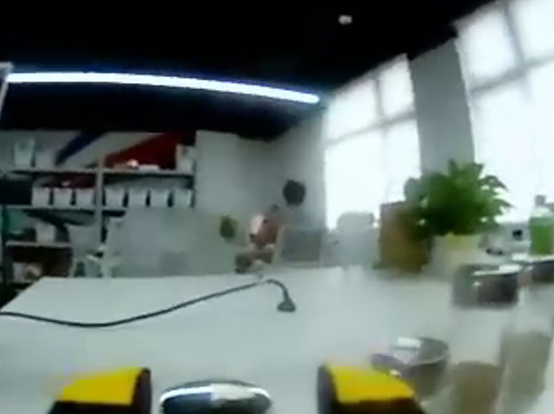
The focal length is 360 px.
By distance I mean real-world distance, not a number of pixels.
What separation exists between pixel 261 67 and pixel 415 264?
11.399ft

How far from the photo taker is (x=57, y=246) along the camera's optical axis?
435.6 cm

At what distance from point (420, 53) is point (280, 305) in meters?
3.37

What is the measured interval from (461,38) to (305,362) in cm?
328.3

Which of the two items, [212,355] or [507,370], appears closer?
[507,370]

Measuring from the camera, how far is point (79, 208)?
4.64 meters

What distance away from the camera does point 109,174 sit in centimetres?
494.1

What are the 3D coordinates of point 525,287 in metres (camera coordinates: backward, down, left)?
(-0.243, 0.066, -0.215)

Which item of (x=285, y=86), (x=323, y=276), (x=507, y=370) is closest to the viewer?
(x=507, y=370)

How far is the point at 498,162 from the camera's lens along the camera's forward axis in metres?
2.42

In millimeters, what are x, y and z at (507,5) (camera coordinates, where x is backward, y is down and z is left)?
(-2108, -1618, -1940)

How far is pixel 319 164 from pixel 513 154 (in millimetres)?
2981

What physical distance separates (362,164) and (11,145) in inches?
199.18

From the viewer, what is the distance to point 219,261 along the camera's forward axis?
5.136 ft

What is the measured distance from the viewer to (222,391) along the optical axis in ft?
0.40

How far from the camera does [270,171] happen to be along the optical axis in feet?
19.79

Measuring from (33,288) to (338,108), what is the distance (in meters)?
4.37

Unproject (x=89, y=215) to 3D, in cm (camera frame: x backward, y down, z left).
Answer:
(-476.1, 12.3, 277.5)

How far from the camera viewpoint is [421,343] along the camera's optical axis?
0.581 ft

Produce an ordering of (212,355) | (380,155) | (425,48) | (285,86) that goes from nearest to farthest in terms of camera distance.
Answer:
(212,355)
(425,48)
(380,155)
(285,86)

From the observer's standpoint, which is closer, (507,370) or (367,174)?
(507,370)

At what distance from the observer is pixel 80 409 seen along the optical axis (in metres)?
0.07

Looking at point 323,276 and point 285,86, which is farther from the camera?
point 285,86
